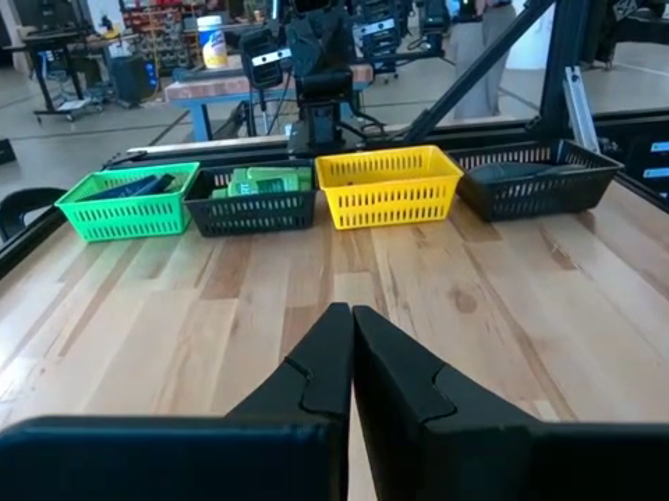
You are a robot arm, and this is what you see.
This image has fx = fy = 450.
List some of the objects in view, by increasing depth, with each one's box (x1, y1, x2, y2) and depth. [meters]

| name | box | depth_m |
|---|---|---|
| yellow plastic basket | [316, 145, 463, 230] | 0.481 |
| black plastic basket | [447, 141, 623, 221] | 0.482 |
| black plastic basket | [184, 161, 316, 237] | 0.509 |
| green plastic basket | [56, 163, 199, 242] | 0.528 |
| dark blue object | [79, 175, 174, 202] | 0.557 |
| black standing desk | [8, 32, 84, 120] | 4.288 |
| black computer tower | [110, 56, 159, 106] | 4.506 |

